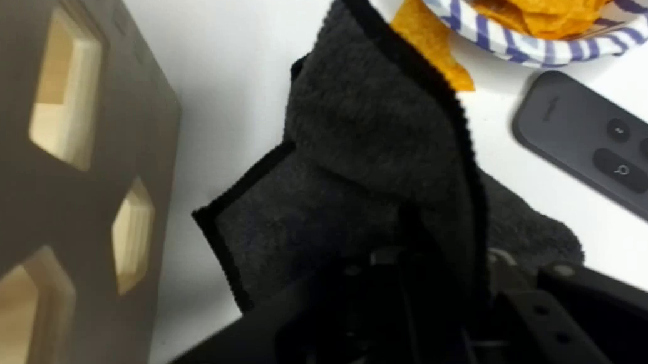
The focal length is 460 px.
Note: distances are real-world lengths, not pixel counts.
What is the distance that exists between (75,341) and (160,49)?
149 millimetres

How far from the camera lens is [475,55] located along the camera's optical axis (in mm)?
243

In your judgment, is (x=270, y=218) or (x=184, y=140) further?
(x=184, y=140)

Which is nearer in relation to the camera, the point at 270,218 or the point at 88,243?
the point at 88,243

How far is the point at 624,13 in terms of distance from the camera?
22.8 cm

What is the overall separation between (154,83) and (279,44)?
0.250 ft

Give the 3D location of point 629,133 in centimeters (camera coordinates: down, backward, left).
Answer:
(-2.5, -23.4, -15.9)

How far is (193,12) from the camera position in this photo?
0.234 meters

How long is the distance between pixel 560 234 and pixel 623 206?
11.5cm

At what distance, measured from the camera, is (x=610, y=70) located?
0.812 ft

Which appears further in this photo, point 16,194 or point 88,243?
point 88,243

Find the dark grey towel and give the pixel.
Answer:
(367, 117)

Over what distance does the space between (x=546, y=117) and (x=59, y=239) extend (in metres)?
0.219

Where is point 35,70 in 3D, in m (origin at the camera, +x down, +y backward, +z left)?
(-0.024, -0.101, 0.062)

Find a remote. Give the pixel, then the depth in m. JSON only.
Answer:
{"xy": [630, 161], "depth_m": 0.232}

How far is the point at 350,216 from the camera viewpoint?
0.468 feet

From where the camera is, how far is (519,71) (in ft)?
0.798

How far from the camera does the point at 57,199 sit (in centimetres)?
11.3

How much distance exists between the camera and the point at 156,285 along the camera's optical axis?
20.1 centimetres
